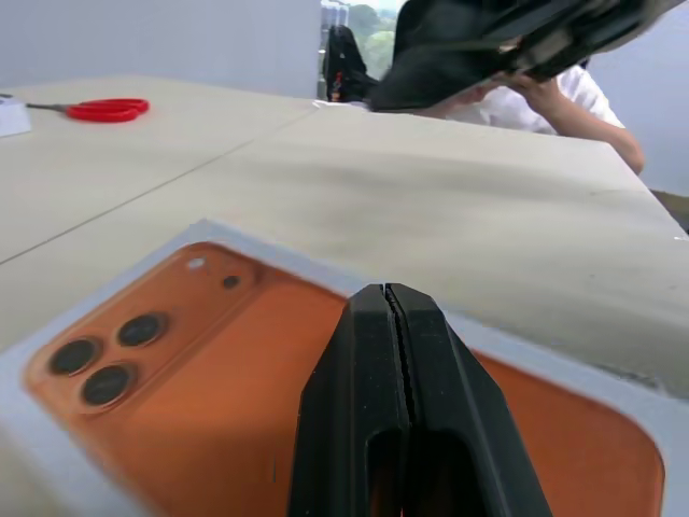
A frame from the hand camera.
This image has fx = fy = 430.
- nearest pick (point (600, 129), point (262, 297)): Point (262, 297).
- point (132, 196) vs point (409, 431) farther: Point (132, 196).
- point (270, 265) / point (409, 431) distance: 115 mm.
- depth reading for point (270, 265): 164 mm.
